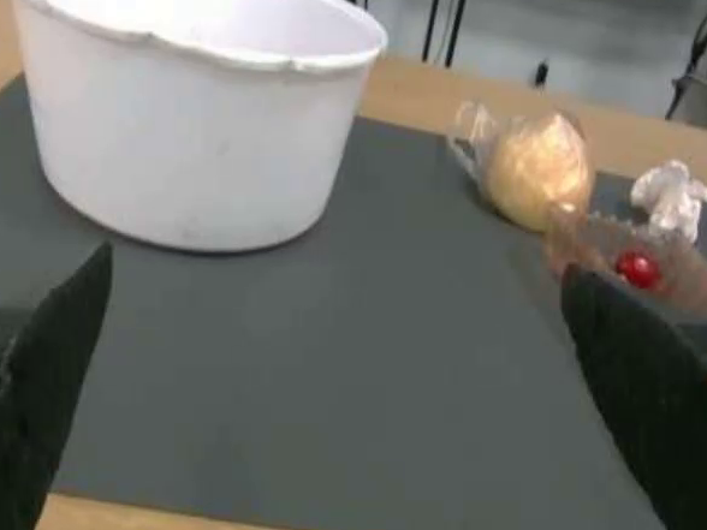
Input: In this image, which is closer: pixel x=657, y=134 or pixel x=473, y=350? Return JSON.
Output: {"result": "pixel x=473, y=350"}
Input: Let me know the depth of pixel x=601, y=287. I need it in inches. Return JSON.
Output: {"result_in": 4.8}
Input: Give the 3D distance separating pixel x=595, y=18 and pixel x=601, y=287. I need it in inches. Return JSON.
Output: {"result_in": 132.6}
